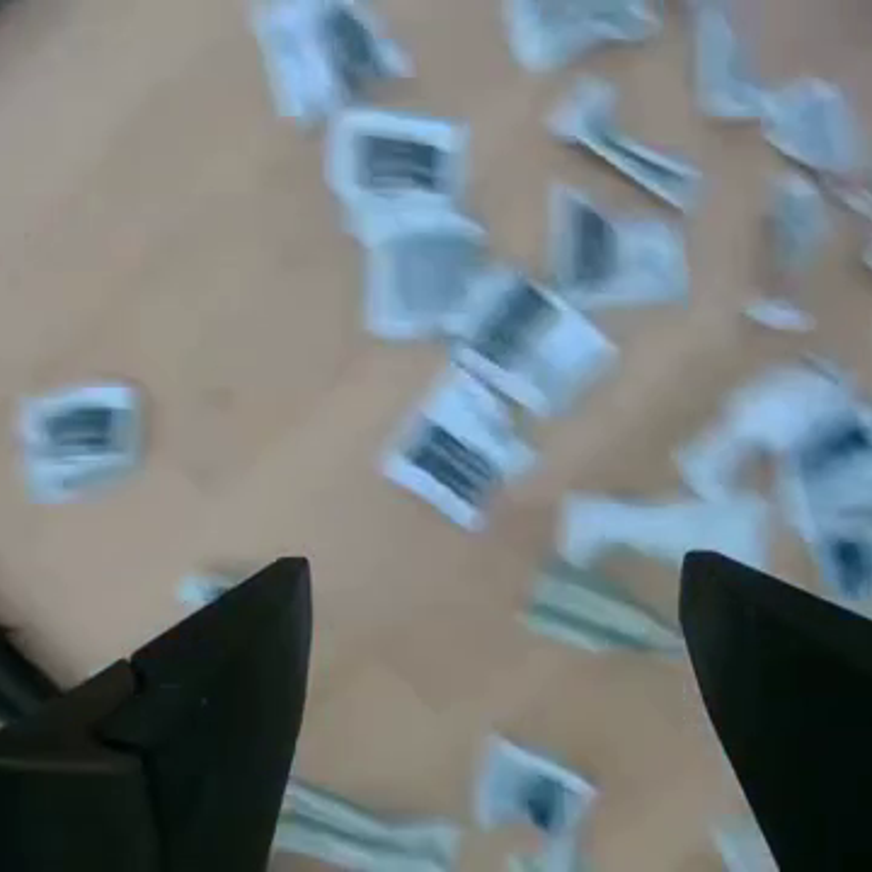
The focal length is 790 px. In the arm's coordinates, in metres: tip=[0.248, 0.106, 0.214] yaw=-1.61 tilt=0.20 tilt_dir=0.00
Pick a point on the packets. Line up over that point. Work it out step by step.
Packets: pixel (471, 364)
Spot straight below the gripper: (448, 411)
Gap right in the picture ≈ 0.009 m
Gap up in the picture ≈ 0.020 m
Picture right, in the arm's axes = (cos(yaw), sin(yaw)) = (cos(-1.61), sin(-1.61)) = (-0.039, -0.999)
Picture up, in the arm's axes = (-sin(yaw), cos(yaw)) = (0.999, -0.039)
Move = gap right × picture right + gap up × picture up = 0.009 × (-0.039, -0.999) + 0.020 × (0.999, -0.039) = (0.020, -0.010) m
Goal = tip + move = (0.248, 0.106) + (0.020, -0.010) = (0.268, 0.096) m
Length of the move = √(0.020² + (-0.010)²) = 0.022 m
Lined up already (within 0.02 m)? 0.022 ≥ 0.02, so no
